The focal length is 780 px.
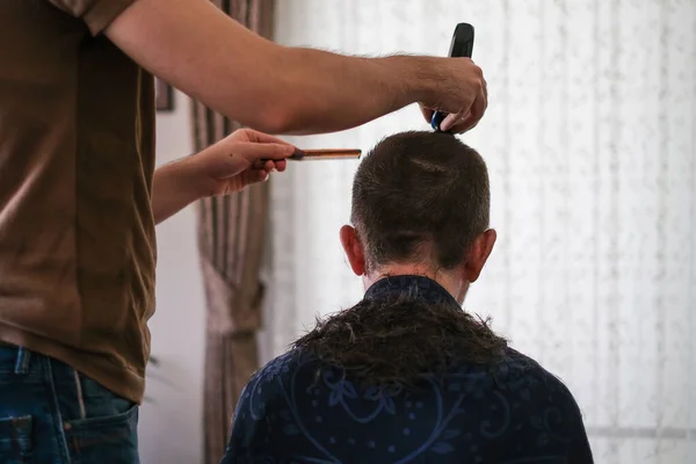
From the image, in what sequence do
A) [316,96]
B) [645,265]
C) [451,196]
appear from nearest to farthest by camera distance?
[316,96] < [451,196] < [645,265]

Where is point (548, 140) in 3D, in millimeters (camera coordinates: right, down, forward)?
(732, -333, 2863)

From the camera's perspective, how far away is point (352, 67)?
0.94 metres

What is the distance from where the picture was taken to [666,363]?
2852mm

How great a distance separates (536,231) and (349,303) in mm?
766

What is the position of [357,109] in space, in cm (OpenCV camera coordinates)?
(1, -15, 95)

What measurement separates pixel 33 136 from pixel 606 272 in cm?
237

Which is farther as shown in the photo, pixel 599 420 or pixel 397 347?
pixel 599 420

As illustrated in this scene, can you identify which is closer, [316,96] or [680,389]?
[316,96]

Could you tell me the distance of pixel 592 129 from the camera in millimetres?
2836

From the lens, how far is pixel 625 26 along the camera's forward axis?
280 cm

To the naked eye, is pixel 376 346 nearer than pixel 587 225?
Yes

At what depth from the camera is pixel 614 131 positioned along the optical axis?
282 cm

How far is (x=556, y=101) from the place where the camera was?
2848mm

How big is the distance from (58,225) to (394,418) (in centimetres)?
48

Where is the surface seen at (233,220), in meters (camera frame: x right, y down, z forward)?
(-0.45, -0.04, 3.07)

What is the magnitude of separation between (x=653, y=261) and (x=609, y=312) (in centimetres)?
24

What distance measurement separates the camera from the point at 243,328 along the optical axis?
10.1 feet

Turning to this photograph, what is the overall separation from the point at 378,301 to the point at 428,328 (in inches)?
3.7

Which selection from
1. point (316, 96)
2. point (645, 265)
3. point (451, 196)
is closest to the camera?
point (316, 96)

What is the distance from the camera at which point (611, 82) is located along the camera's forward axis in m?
2.82

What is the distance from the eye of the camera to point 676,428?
2863 millimetres

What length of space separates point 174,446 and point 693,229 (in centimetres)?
221
